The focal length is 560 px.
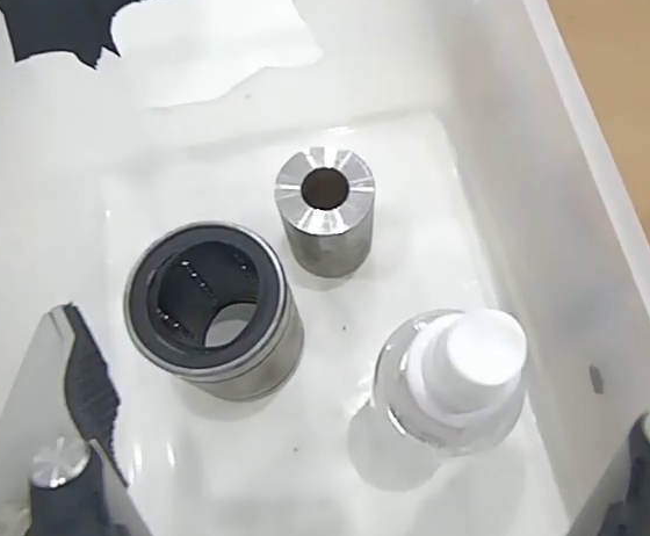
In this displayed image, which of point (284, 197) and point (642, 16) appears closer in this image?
point (284, 197)

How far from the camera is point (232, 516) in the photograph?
0.223 metres

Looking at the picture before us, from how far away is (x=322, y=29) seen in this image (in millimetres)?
223

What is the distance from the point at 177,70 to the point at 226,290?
91 mm

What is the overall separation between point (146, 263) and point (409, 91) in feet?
0.499

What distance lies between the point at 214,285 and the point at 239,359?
0.051 meters

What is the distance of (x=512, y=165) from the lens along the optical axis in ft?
0.707

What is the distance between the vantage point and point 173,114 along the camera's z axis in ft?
0.838

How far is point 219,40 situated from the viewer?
22.0 cm

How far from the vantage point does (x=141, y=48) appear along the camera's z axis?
0.217 meters

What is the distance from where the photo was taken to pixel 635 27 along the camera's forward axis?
11.19 inches

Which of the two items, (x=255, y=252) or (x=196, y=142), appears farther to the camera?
(x=196, y=142)

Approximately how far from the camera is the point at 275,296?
7.07 inches

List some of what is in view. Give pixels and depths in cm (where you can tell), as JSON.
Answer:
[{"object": "black-bored cylindrical bearing", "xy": [212, 312], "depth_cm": 23.4}, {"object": "clear plastic bin", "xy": [593, 169]}, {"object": "white cap", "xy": [454, 382]}]

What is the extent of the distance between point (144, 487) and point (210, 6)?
0.186 metres

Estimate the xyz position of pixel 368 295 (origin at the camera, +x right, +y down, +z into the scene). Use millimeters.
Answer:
(18, 12, 250)

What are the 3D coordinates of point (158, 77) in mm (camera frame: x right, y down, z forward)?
(-68, -77, 233)

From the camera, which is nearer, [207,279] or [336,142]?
[207,279]
